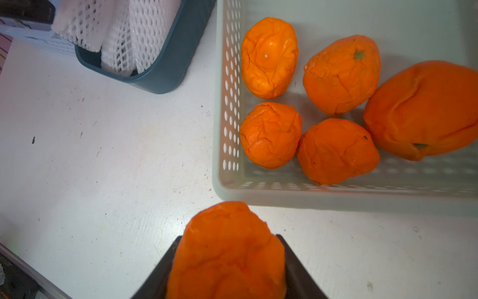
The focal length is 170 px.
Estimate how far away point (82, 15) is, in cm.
20.7
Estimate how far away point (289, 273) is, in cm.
6.5
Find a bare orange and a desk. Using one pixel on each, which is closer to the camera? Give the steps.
Bare orange: at (227, 253), depth ≈ 6.2 cm
Desk: at (103, 155), depth ≈ 28.7 cm
Depths: 6.2 < 28.7
Closer to the camera: bare orange
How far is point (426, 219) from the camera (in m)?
0.17
